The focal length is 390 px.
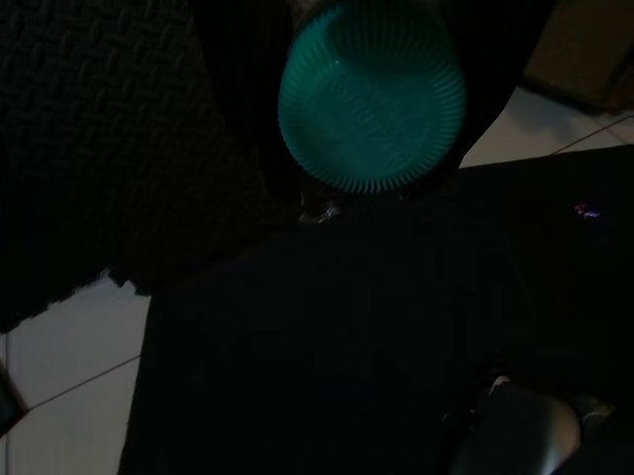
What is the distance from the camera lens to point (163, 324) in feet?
2.169

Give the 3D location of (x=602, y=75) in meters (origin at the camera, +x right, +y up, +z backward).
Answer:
(0.521, 0.309, -0.708)

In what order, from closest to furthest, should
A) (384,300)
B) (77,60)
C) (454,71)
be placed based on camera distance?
(454,71)
(77,60)
(384,300)

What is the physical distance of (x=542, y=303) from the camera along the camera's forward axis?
0.587m

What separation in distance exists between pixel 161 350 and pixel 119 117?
36.2 centimetres

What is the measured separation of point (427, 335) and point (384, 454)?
0.175 meters

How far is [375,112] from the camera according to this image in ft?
0.225

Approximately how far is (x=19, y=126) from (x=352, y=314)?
517mm

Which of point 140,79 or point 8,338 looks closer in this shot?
point 140,79

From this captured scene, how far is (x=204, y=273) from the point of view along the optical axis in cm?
70.1

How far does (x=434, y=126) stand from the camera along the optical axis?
71 mm

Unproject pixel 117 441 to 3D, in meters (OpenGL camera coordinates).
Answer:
(-0.294, -0.291, -0.573)

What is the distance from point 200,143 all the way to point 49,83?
19.3cm

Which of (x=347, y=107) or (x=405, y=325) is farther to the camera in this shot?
(x=405, y=325)

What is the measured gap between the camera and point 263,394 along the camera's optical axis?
575 millimetres

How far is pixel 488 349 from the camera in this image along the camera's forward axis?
562mm

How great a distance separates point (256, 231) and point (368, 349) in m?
0.284

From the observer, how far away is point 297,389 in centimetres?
57.2

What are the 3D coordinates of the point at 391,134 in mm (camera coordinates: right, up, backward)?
(14, 20, -71)

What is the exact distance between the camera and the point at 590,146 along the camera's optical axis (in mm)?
755

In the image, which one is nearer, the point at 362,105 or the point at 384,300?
the point at 362,105

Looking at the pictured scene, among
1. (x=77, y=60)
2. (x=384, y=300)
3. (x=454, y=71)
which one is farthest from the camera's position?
(x=384, y=300)

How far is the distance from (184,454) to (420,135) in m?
0.606
